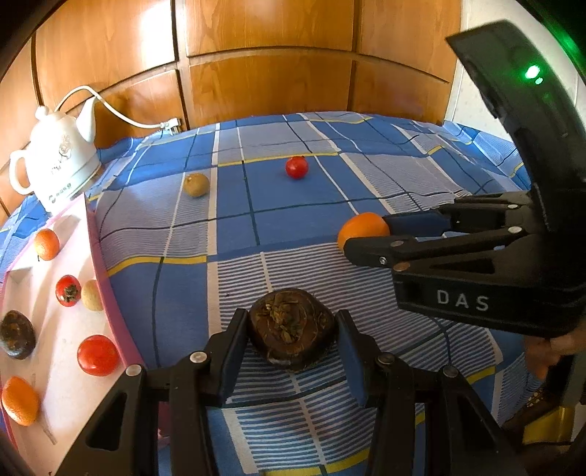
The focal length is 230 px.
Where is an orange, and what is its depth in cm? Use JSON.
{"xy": [363, 225], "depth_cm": 15.1}
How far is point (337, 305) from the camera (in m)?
0.14
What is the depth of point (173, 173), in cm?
25.2
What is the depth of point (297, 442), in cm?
8.2
